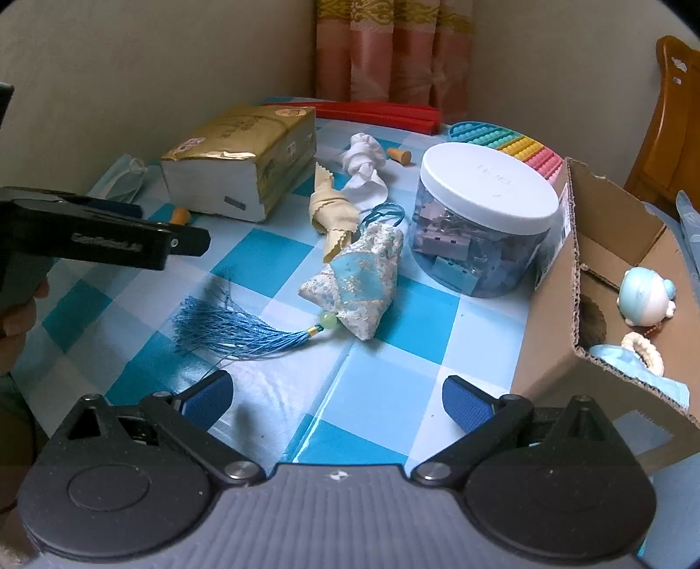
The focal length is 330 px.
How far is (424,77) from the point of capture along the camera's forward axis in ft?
1.724

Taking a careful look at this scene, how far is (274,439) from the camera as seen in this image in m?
0.144

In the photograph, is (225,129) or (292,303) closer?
(292,303)

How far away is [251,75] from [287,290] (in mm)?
437

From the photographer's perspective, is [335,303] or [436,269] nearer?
[335,303]

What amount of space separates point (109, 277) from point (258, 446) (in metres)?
0.179

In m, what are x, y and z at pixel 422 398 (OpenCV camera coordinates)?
(0.042, 0.051, 0.160)

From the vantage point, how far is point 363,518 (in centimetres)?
4.8

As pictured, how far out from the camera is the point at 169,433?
2.80 inches

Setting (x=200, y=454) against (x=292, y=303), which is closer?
(x=200, y=454)

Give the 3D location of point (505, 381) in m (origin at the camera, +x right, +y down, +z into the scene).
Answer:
(0.094, 0.047, 0.166)

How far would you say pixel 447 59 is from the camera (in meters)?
0.597

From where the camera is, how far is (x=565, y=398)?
0.387 ft

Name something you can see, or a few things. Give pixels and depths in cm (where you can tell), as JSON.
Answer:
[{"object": "cardboard box", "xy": [556, 315], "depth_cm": 13.2}, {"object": "knotted white cloth", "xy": [365, 164], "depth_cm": 26.3}, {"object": "tassel", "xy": [239, 326], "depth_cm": 18.5}, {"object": "blue sachet", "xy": [357, 282], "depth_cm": 18.0}, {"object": "yellow cloth", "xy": [333, 219], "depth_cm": 22.4}, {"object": "clear jar", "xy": [486, 223]}]

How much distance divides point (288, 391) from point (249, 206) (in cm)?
14.7

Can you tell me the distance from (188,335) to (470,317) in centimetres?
17.4

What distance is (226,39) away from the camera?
0.337 m

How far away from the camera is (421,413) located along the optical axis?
0.155m
